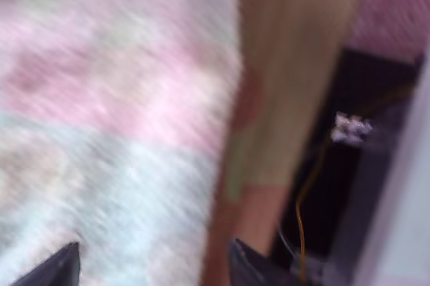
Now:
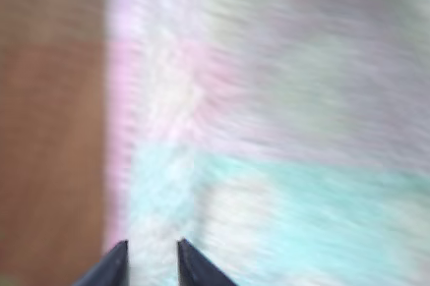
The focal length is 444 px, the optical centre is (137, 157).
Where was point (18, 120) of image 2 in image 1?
out of view
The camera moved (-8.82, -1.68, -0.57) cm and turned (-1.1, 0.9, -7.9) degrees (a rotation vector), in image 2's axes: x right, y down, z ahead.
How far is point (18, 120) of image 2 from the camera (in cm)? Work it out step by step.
Match in image 1: out of view, so can't triangulate
Depth: about 19.2 cm
